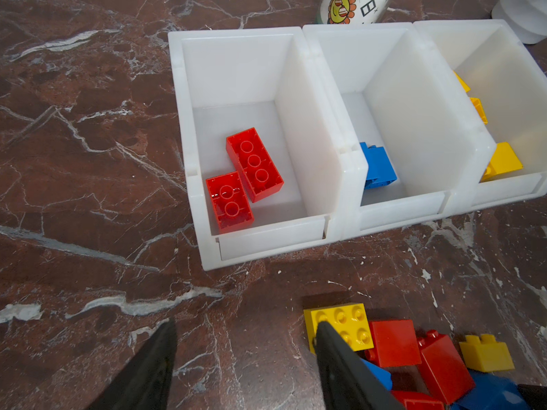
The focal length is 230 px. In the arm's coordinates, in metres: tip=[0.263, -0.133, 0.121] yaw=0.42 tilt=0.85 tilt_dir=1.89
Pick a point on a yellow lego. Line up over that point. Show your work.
Yellow lego: at (487, 356)
Going straight down, the gripper lands at: (227, 319)
Error right in the picture ≈ 0.226 m
Error up in the picture ≈ -0.030 m
Picture right, in the arm's axes = (cos(yaw), sin(yaw)) = (cos(0.42), sin(0.42)) = (0.913, 0.408)
Picture up, in the arm's axes = (-sin(yaw), cos(yaw)) = (-0.408, 0.913)
Move = error right × picture right + error up × picture up = 0.226 × (0.913, 0.408) + (-0.030) × (-0.408, 0.913) = (0.219, 0.065) m
Target = tip + move = (0.263, -0.133) + (0.219, 0.065) = (0.482, -0.068) m
Length of the move = √(0.219² + 0.065²) = 0.228 m
Lined up before moving (within 0.02 m)? 0.228 ≥ 0.02, so no
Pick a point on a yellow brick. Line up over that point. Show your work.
Yellow brick: at (505, 163)
Going straight down, the gripper lands at: (227, 319)
Error right in the picture ≈ 0.294 m
Error up in the picture ≈ 0.140 m
Picture right, in the arm's axes = (cos(yaw), sin(yaw)) = (cos(0.42), sin(0.42)) = (0.913, 0.408)
Picture up, in the arm's axes = (-sin(yaw), cos(yaw)) = (-0.408, 0.913)
Move = error right × picture right + error up × picture up = 0.294 × (0.913, 0.408) + 0.140 × (-0.408, 0.913) = (0.211, 0.248) m
Target = tip + move = (0.263, -0.133) + (0.211, 0.248) = (0.474, 0.115) m
Length of the move = √(0.211² + 0.248²) = 0.326 m
Lined up before moving (within 0.02 m)? 0.326 ≥ 0.02, so no
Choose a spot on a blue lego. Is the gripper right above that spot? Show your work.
Blue lego: at (382, 175)
Going straight down, the gripper lands at: (227, 319)
Error right in the picture ≈ 0.159 m
Error up in the picture ≈ 0.127 m
Picture right, in the arm's axes = (cos(yaw), sin(yaw)) = (cos(0.42), sin(0.42)) = (0.913, 0.408)
Picture up, in the arm's axes = (-sin(yaw), cos(yaw)) = (-0.408, 0.913)
Move = error right × picture right + error up × picture up = 0.159 × (0.913, 0.408) + 0.127 × (-0.408, 0.913) = (0.093, 0.181) m
Target = tip + move = (0.263, -0.133) + (0.093, 0.181) = (0.356, 0.048) m
Length of the move = √(0.093² + 0.181²) = 0.203 m
Lined up (within 0.02 m)? 0.203 ≥ 0.02, so no
